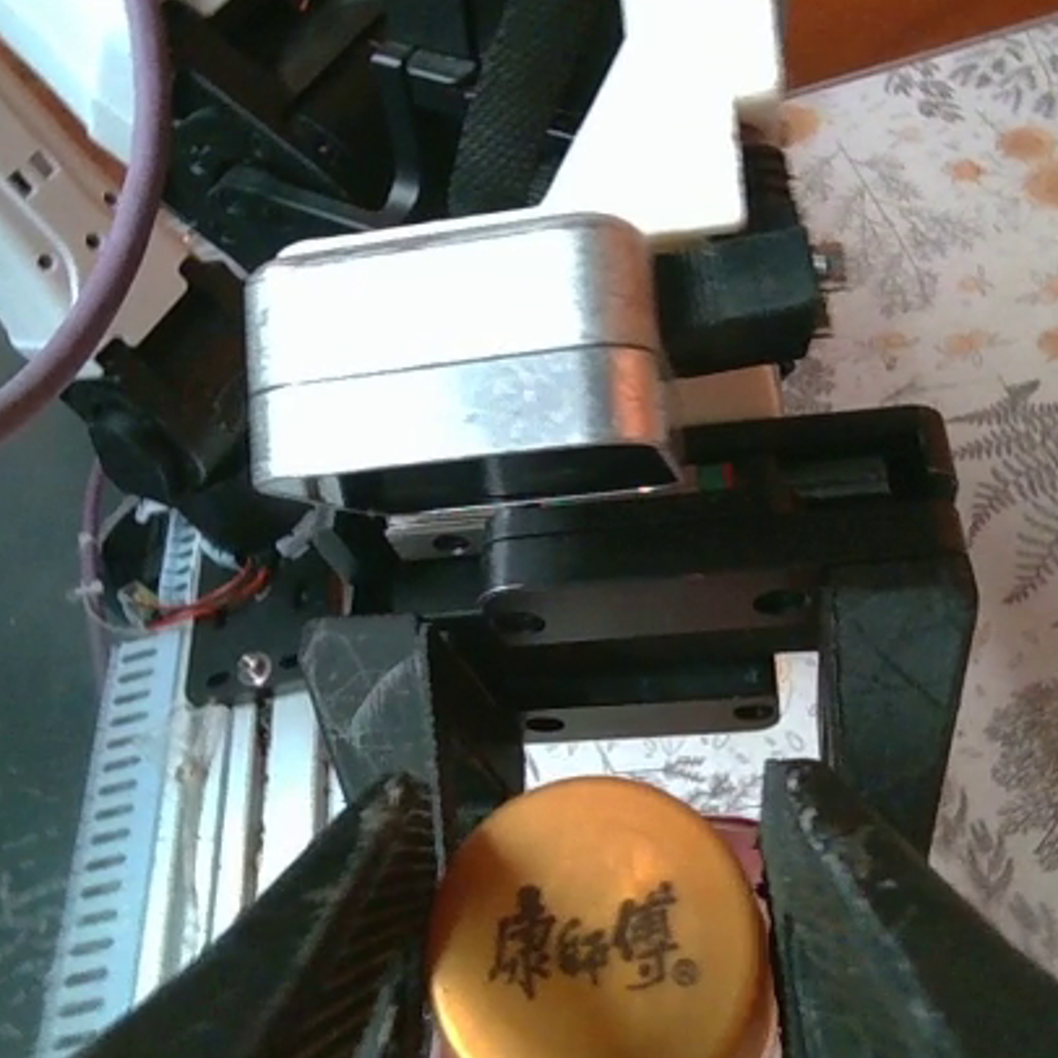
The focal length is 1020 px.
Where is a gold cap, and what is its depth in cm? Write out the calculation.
Position in the image: (595, 921)
Edge pixels: (431, 932), (764, 932)
Span in the image = 764 - 431 = 333 px
True span ~ 2.8 cm
Depth = focal length * true span / span in the image = 1020 * 2.8 / 333 = 8.6 cm
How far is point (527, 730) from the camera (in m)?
0.196
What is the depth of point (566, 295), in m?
0.094
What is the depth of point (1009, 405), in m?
0.456
